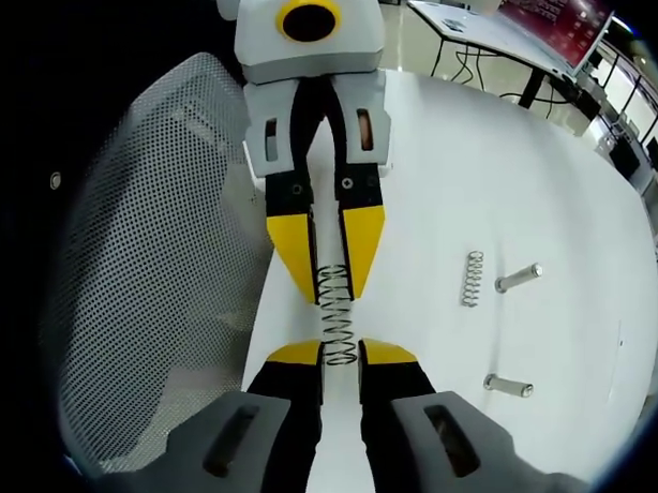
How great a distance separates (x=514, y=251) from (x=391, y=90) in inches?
12.04

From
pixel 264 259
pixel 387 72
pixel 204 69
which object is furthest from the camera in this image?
pixel 387 72

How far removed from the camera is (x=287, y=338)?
179 mm

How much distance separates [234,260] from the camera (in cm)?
21.7

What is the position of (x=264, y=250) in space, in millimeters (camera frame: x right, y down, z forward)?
(-75, 4, 254)

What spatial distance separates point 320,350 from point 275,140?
4.27 inches

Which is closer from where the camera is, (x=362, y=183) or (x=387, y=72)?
(x=362, y=183)

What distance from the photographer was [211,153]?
0.572 feet

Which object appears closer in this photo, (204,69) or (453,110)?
(204,69)

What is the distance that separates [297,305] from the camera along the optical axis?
190 mm

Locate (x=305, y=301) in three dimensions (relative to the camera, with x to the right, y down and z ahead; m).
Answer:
(-0.020, 0.047, 0.191)

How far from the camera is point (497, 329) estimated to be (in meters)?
0.16

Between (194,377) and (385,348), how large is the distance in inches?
7.10

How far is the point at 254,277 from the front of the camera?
0.24m

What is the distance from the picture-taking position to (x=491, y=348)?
0.15m

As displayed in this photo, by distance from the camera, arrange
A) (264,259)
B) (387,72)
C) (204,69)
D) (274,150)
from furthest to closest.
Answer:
(387,72)
(264,259)
(204,69)
(274,150)

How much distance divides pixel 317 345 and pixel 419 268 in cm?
12.2

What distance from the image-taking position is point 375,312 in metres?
0.18

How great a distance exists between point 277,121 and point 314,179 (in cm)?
13.5

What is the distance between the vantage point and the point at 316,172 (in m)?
0.24

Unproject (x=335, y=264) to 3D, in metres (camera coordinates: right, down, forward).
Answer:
(0.006, 0.016, 0.200)

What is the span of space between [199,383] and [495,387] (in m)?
0.27

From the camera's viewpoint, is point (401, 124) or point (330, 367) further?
point (401, 124)
